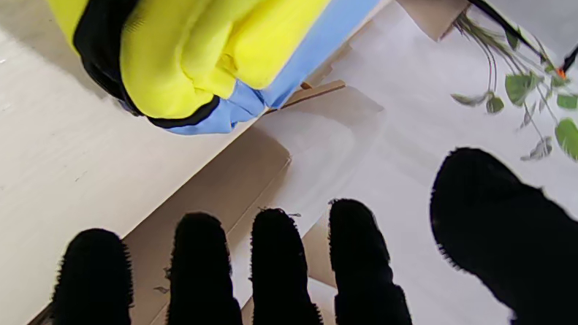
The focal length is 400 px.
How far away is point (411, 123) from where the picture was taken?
76.7 centimetres

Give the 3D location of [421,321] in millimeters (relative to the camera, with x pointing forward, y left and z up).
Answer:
(561, -198, -237)

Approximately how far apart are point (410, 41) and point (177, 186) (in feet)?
2.10

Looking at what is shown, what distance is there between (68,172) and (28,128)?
0.207 feet

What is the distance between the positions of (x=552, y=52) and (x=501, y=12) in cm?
16.0

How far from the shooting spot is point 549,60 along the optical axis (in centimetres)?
89.2

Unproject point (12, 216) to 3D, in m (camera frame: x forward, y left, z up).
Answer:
(0.282, 0.181, -0.037)

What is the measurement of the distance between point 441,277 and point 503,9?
731 mm

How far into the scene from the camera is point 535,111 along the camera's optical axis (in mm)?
874

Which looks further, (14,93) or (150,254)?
(150,254)

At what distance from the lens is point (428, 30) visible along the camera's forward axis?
0.91 meters

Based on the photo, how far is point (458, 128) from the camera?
31.14 inches

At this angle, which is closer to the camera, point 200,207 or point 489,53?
point 200,207

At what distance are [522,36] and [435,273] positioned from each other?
2.140 feet

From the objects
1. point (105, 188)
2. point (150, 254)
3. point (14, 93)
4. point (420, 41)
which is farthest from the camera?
point (420, 41)

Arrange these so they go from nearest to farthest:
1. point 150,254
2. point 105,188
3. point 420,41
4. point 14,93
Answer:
point 14,93 → point 105,188 → point 150,254 → point 420,41

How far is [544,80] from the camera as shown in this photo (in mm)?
915

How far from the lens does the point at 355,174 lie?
66.8cm

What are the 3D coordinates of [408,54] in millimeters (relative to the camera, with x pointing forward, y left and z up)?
(864, -262, 235)

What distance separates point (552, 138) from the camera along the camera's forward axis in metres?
0.84

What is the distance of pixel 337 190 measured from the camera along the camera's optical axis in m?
0.62

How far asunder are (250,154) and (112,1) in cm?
44.3

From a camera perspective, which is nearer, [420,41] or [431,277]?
[431,277]
